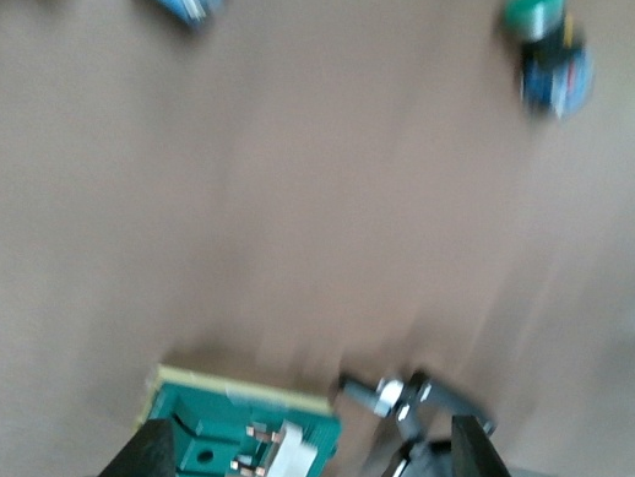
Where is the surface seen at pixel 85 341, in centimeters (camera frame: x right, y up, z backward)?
(-12.4, -5.5, -25.9)

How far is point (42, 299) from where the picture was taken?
0.808ft

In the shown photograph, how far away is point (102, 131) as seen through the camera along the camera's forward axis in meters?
0.236

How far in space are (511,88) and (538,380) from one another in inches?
10.12

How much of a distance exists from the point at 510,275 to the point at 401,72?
0.181 metres

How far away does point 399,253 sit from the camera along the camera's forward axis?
31.8 centimetres

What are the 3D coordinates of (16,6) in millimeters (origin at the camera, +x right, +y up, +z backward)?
(-126, 97, -209)

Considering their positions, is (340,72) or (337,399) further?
(337,399)

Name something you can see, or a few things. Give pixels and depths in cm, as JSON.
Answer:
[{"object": "switch", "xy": [231, 428], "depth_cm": 25.2}]

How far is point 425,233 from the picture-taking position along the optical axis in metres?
0.322

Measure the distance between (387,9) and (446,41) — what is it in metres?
0.044

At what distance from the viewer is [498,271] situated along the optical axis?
35.6 cm

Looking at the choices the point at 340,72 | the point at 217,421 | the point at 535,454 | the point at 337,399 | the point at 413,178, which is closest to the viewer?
the point at 217,421

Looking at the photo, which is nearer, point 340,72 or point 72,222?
point 72,222

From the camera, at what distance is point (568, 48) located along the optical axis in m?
0.287

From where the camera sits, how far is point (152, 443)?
0.134m

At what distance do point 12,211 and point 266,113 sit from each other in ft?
0.434

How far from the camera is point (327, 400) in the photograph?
326 millimetres
